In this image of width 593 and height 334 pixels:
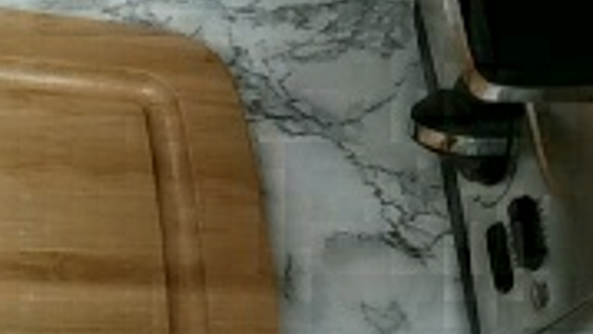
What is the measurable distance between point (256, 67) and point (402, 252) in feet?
0.225

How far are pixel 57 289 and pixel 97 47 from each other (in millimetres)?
65

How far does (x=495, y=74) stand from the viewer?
7.32 inches

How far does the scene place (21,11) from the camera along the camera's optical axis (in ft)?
0.882

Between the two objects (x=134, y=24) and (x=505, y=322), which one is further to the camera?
(x=134, y=24)

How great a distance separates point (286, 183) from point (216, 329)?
0.055 metres

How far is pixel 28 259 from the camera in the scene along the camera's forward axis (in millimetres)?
242

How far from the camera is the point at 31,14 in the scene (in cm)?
26.8

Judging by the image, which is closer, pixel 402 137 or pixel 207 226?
pixel 207 226

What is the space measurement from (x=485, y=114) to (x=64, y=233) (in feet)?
0.337

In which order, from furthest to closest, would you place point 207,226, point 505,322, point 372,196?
1. point 372,196
2. point 207,226
3. point 505,322

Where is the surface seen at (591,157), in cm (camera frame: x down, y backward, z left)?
(-0.2, -19.7, -5.8)

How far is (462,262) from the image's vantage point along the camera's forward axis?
0.265 meters

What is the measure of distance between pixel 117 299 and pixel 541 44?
11.6cm

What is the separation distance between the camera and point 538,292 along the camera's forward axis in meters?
0.216

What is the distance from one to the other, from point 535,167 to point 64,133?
0.115 meters

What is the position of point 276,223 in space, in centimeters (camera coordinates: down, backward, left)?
(1.5, -27.9, 0.5)

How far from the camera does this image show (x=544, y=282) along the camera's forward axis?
0.216 m

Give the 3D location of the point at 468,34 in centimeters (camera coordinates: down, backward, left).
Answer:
(-2.5, -18.8, -3.2)

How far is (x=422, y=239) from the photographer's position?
0.285 m

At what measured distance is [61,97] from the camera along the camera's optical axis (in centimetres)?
26.1

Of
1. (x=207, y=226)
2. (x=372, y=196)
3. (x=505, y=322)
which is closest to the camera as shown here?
(x=505, y=322)
